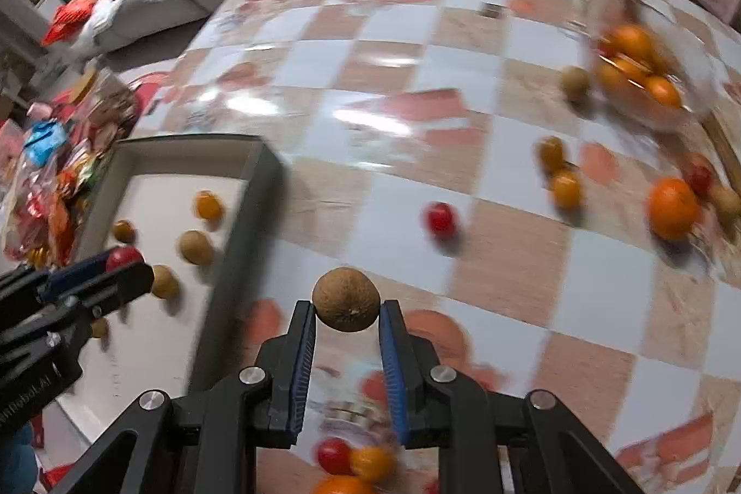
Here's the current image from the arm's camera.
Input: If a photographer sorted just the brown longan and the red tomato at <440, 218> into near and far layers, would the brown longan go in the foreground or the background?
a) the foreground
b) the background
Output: a) the foreground
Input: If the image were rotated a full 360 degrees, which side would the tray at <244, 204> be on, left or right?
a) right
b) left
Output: b) left
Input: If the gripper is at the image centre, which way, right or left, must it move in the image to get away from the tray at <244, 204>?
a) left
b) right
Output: b) right
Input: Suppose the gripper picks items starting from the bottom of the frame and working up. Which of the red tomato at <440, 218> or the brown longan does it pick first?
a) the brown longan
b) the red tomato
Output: a) the brown longan
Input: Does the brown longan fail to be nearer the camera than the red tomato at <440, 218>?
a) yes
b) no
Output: b) no
